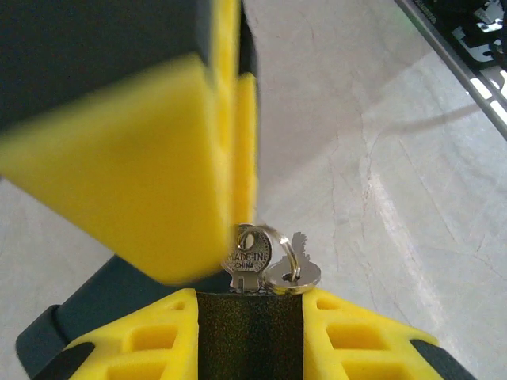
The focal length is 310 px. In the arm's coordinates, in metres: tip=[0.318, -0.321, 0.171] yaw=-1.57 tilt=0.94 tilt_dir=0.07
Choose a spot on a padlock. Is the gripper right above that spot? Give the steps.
Padlock: at (249, 342)
Spot straight below the gripper: (251, 308)
Error right in the picture ≈ 0.000 m
Error up in the picture ≈ -0.009 m
Picture right, in the arm's axes = (cos(yaw), sin(yaw)) = (cos(-1.57), sin(-1.57)) = (0.001, -1.000)
Picture up, in the arm's axes = (-sin(yaw), cos(yaw)) = (1.000, 0.001)
Move = error right · picture right + error up · picture up = 0.000 · (0.001, -1.000) + (-0.009) · (1.000, 0.001) = (-0.009, 0.000) m
Target = tip + move = (0.318, -0.321) + (-0.009, 0.000) = (0.309, -0.321) m
Distance to move = √((-0.009)² + 0.000²) = 0.009 m
Lined up (within 0.02 m)? 0.009 < 0.02, so yes
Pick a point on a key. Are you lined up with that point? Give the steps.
Key: at (248, 257)
Spot straight below the gripper: (251, 308)
Error right in the picture ≈ 0.000 m
Error up in the picture ≈ 0.014 m
Picture right, in the arm's axes = (cos(yaw), sin(yaw)) = (cos(-1.57), sin(-1.57)) = (0.001, -1.000)
Picture up, in the arm's axes = (-sin(yaw), cos(yaw)) = (1.000, 0.001)
Move = error right · picture right + error up · picture up = 0.000 · (0.001, -1.000) + 0.014 · (1.000, 0.001) = (0.014, 0.000) m
Target = tip + move = (0.318, -0.321) + (0.014, 0.000) = (0.332, -0.321) m
Distance to move = √(0.014² + 0.000²) = 0.014 m
Lined up (within 0.02 m)? 0.014 < 0.02, so yes
